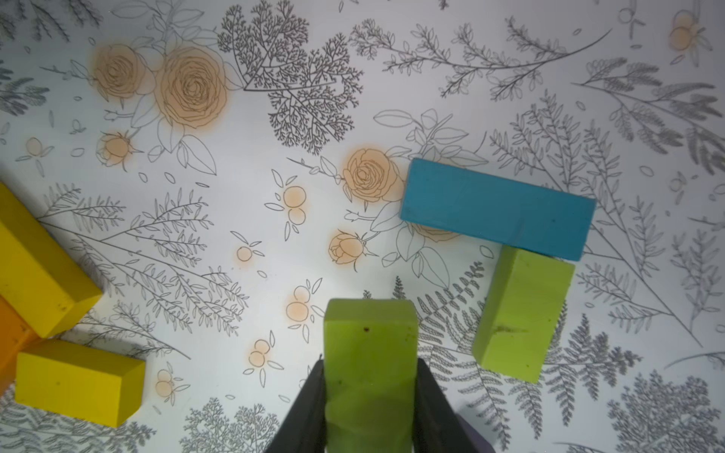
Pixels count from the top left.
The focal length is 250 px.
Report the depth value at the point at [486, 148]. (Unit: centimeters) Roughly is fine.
13 centimeters
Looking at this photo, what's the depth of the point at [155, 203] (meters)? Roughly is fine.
0.14 meters
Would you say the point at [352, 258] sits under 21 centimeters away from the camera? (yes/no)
Yes
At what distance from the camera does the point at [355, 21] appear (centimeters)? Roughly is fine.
13 centimeters
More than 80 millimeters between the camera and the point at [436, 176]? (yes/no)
Yes
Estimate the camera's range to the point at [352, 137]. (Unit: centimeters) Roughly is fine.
14 centimeters
